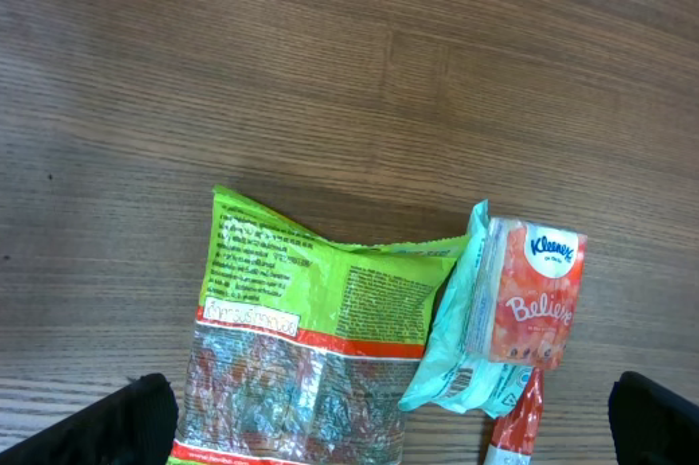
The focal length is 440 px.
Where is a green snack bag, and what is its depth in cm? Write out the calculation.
Location: (315, 308)
Endpoints: (194, 335), (412, 374)
Apparent span = √((412 − 194)² + (374 − 335)²) = 221 px
Actual span ≈ 12.0 cm
Depth = focal length × actual span ÷ apparent span = 440 × 12.0 ÷ 221 = 23.9 cm
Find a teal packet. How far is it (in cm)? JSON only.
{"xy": [461, 382], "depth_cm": 24.7}
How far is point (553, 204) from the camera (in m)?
0.299
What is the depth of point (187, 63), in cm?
23.5
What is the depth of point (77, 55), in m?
0.221
